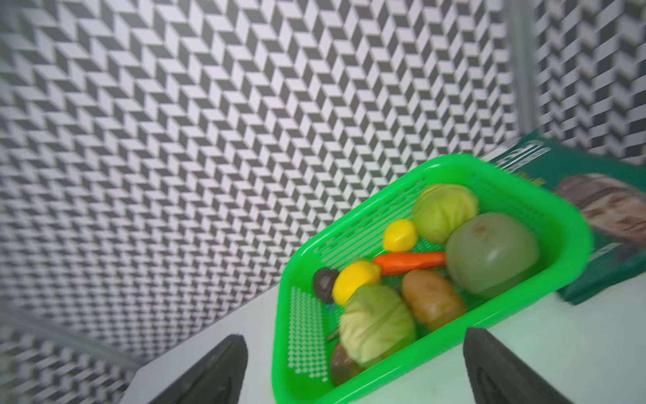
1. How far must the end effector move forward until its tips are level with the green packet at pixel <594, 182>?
roughly 0.220 m
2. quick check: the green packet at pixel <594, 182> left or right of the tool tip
right
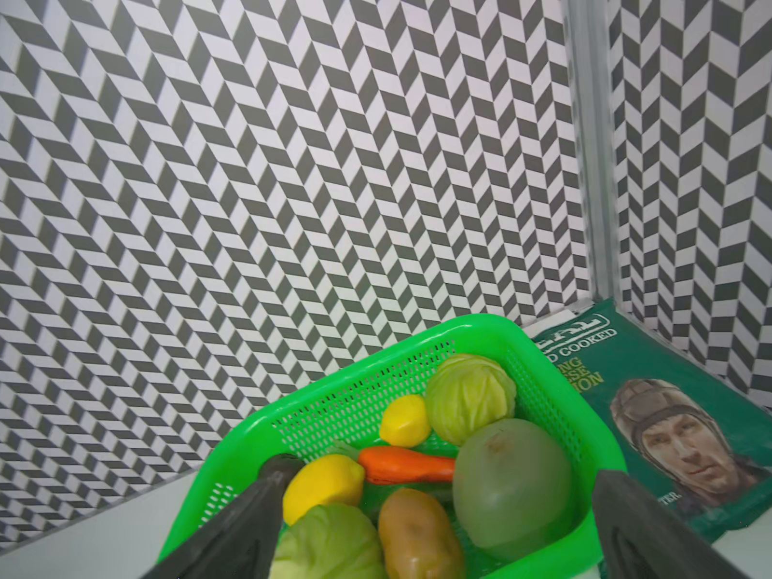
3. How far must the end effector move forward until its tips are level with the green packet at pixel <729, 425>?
roughly 0.137 m
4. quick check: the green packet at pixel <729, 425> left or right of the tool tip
right
